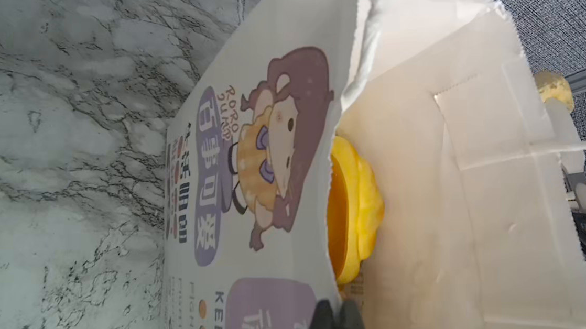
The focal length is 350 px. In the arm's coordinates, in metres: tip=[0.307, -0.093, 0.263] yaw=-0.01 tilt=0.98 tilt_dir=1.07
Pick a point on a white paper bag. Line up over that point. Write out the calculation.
White paper bag: pixel (248, 261)
Where the gripper would land: (271, 308)
Gap right in the image: about -0.003 m
Gap up in the image: about 0.014 m
Image right, in the arm's axes = (cos(yaw), sin(yaw)) = (cos(-0.01), sin(-0.01)) = (1.000, -0.010)
Image up, in the arm's axes = (-sin(yaw), cos(yaw)) = (0.010, 1.000)
Move = gap right * image right + gap up * image up = -0.003 * (1.000, -0.010) + 0.014 * (0.010, 1.000) = (-0.003, 0.014) m
New position = tip + move = (0.307, -0.093) + (-0.003, 0.014) = (0.304, -0.079) m
Distance to move = sqrt((-0.003)^2 + 0.014^2) = 0.014 m
Lined up before the move (within 0.02 m)? 0.014 < 0.02, so yes
